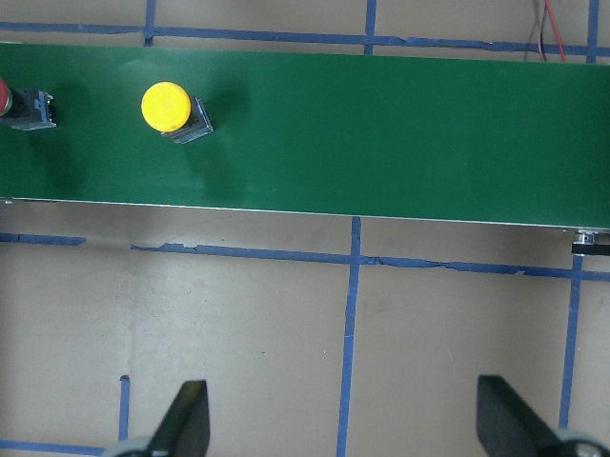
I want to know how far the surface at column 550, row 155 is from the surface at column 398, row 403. 29.6 centimetres
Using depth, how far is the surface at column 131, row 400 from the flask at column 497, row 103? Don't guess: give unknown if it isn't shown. unknown
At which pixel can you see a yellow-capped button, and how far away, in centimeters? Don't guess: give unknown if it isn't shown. column 165, row 104, 35.1 centimetres
